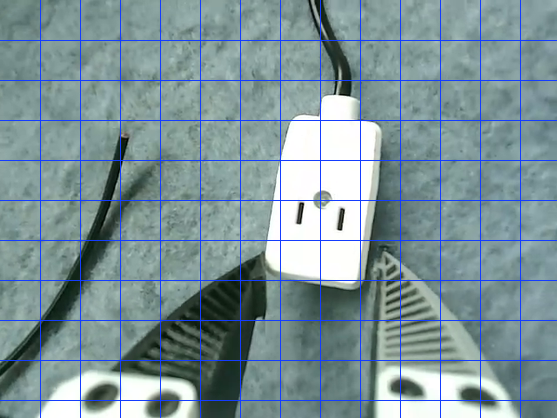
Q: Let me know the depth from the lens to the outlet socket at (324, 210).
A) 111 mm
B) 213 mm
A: A
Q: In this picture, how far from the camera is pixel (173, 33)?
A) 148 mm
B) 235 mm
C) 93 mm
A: A
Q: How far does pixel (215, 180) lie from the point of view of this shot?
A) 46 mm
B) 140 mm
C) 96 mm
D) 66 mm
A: B
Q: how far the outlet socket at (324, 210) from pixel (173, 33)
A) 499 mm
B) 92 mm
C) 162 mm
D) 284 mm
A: B
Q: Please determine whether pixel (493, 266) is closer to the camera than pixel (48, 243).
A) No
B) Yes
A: B
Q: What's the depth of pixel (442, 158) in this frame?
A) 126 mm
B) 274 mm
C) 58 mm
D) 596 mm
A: A
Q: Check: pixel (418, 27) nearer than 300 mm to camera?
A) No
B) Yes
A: B
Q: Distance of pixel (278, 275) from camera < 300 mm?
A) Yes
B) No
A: A
